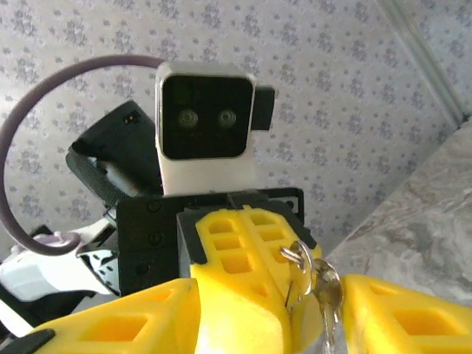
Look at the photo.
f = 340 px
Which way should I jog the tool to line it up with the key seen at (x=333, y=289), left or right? Right, I think.
